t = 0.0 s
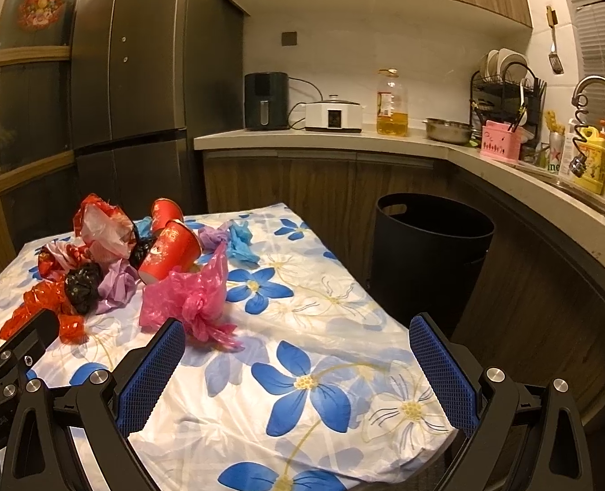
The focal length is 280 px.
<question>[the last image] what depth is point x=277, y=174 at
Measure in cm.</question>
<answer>101.1 cm</answer>
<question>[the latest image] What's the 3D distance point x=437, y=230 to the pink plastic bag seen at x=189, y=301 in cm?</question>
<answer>51.0 cm</answer>
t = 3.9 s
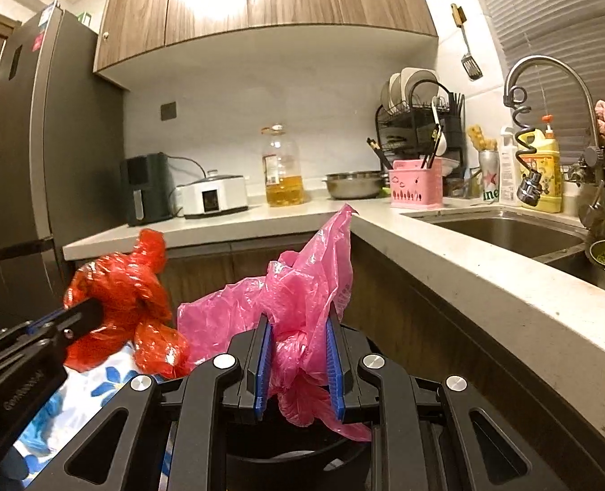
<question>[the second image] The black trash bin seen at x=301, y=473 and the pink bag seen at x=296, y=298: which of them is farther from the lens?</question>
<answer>the black trash bin</answer>
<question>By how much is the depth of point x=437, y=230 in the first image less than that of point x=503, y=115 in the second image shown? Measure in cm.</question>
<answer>10.0 cm</answer>
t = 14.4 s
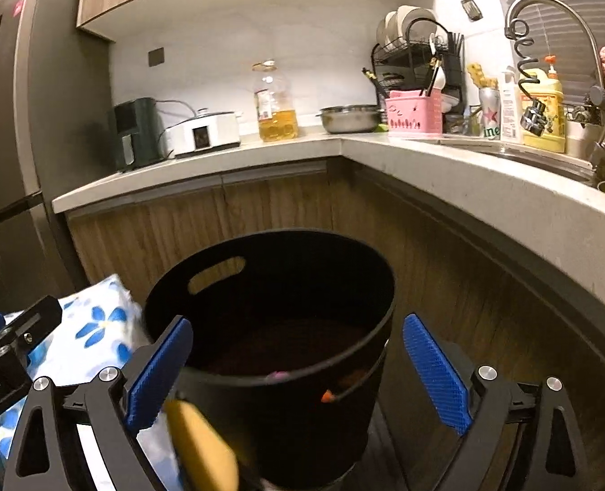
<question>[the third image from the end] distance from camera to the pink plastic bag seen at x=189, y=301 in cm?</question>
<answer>24.6 cm</answer>
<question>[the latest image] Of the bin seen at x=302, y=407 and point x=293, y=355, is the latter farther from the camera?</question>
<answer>yes</answer>
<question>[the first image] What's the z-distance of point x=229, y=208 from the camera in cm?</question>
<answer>111.0 cm</answer>
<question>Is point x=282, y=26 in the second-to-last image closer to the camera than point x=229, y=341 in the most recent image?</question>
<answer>no</answer>
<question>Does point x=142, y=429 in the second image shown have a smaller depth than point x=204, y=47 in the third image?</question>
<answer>yes</answer>
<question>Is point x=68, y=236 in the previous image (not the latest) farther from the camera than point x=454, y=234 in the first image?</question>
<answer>yes</answer>
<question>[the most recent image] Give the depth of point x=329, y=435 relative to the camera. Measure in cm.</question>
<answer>18.9 cm</answer>
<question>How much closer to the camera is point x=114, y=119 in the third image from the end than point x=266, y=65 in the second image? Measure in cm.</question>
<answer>28.6 cm</answer>
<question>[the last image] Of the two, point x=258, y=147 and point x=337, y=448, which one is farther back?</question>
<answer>point x=258, y=147</answer>
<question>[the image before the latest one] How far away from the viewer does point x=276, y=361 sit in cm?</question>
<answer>10.5 cm</answer>
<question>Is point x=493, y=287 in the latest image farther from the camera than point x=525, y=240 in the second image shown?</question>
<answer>no</answer>
